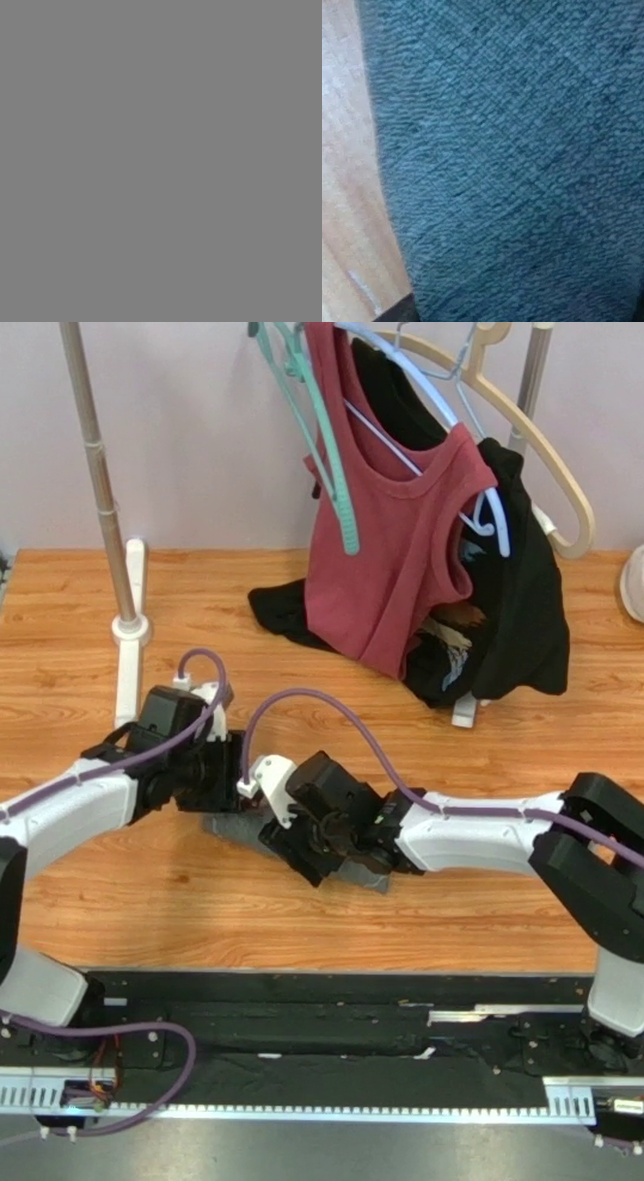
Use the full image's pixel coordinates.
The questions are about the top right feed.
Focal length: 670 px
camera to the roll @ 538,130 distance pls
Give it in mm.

114

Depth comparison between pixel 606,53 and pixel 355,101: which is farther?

pixel 355,101

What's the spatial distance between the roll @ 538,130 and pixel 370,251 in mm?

58

